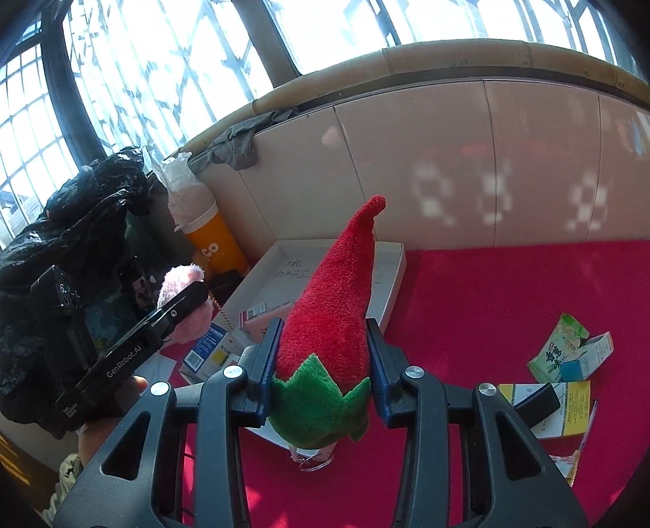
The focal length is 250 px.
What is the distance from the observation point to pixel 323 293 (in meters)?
0.110

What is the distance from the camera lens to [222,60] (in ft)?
1.364

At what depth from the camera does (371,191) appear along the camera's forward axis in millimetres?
351

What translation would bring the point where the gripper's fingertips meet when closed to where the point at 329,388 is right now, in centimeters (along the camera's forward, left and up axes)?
(-5.2, -0.1, -0.5)

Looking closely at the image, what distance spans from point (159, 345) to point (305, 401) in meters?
0.118

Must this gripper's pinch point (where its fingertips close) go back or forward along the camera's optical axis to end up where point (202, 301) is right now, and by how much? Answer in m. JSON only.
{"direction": "forward", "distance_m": 0.059}

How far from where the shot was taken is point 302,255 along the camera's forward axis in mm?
476

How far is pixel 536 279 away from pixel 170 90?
94.4 cm

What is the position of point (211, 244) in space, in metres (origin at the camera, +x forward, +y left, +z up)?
(0.426, 0.203, 0.038)

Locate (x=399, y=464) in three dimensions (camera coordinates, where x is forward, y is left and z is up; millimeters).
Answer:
(176, -75, -193)

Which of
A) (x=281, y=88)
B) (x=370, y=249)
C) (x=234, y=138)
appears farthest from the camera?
(x=234, y=138)

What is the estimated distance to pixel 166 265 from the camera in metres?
0.613

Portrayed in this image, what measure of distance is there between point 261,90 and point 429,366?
0.614m

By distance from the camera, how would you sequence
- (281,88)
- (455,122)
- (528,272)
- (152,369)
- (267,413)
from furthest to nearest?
(152,369) > (281,88) > (528,272) > (455,122) > (267,413)

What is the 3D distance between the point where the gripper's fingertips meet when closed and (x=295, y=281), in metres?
0.313

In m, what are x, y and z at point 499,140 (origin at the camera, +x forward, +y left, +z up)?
(0.229, -0.226, 0.159)

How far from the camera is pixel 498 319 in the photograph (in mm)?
247

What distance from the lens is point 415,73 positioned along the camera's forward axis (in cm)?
24.0

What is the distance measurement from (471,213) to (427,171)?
94mm

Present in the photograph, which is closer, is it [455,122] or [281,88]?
[455,122]

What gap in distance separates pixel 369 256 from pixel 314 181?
27.7 centimetres

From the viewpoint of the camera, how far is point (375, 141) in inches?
11.70

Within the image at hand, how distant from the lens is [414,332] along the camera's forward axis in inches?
11.33

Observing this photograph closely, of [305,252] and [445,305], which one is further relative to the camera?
[305,252]

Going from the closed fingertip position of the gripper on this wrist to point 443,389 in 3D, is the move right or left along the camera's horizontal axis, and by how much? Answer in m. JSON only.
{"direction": "right", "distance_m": 0.038}

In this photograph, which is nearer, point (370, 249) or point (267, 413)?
point (267, 413)

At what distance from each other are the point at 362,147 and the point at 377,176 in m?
0.047
